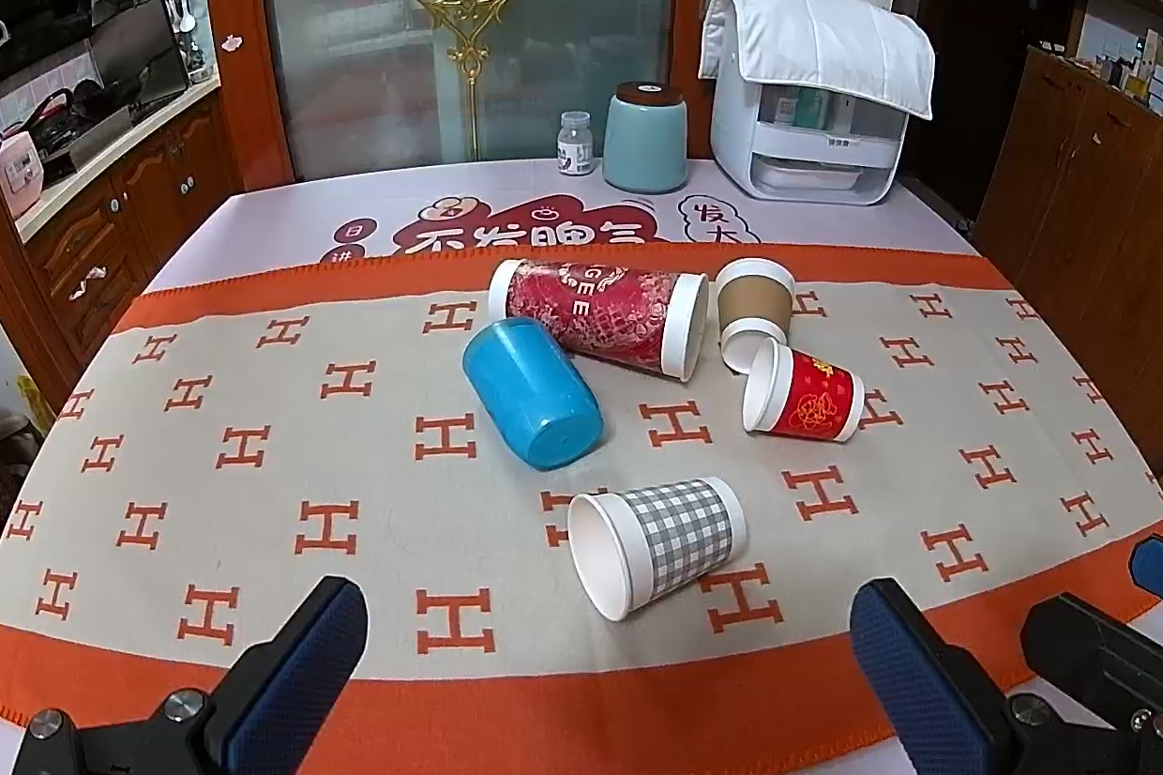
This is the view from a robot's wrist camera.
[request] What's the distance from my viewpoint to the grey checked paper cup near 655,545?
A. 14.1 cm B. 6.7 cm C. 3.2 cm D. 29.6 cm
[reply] D. 29.6 cm
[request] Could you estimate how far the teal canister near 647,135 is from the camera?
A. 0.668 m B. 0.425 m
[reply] A. 0.668 m
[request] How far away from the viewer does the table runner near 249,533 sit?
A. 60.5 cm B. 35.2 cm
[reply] B. 35.2 cm
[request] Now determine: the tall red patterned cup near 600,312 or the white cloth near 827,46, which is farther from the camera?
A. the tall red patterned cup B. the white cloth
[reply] B. the white cloth
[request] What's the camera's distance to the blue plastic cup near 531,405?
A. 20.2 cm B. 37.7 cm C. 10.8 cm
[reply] B. 37.7 cm
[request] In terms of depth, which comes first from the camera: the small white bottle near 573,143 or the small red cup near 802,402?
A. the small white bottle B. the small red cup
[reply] B. the small red cup
